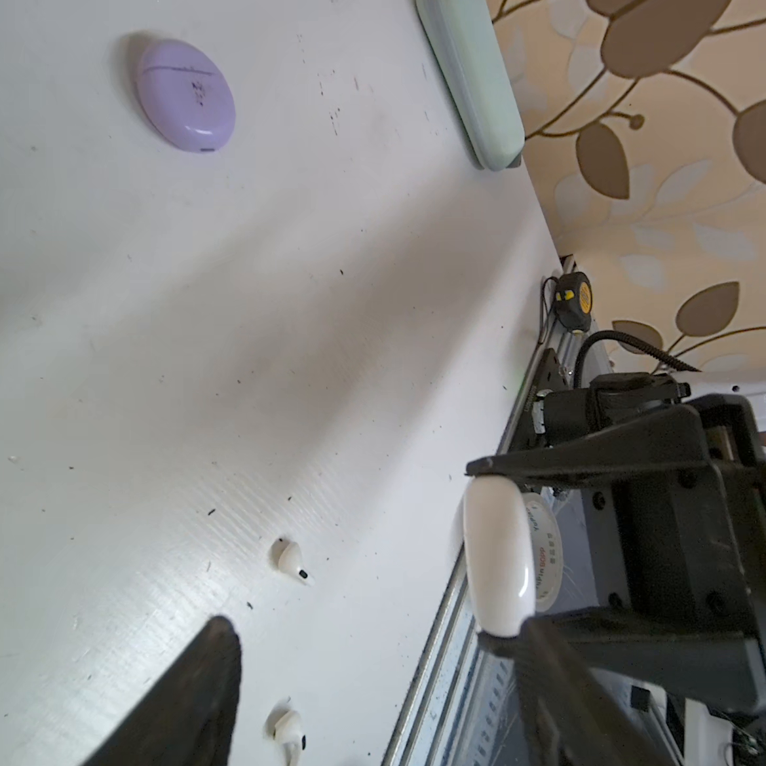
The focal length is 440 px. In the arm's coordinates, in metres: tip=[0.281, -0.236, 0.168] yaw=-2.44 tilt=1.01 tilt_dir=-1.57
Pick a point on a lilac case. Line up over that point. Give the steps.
Lilac case: pixel (182, 88)
Spot straight below the gripper: (128, 575)
Offset right in the picture ≈ -0.013 m (as if seen from straight overhead; perspective puts the point's pixel right of the landing spot)
Offset up in the picture ≈ 0.219 m
Picture right, in the arm's axes = (cos(yaw), sin(yaw)) = (cos(-2.44), sin(-2.44)) = (-0.764, -0.645)
Picture up, in the arm's axes = (-sin(yaw), cos(yaw)) = (0.645, -0.764)
Move = offset right · picture right + offset up · picture up = -0.013 · (-0.764, -0.645) + 0.219 · (0.645, -0.764) = (0.151, -0.159) m
Goal = tip + move = (0.281, -0.236) + (0.151, -0.159) = (0.432, -0.395) m
Distance to move = √(0.151² + (-0.159)²) = 0.219 m
Lined up before moving (within 0.02 m)? 0.219 ≥ 0.02, so no
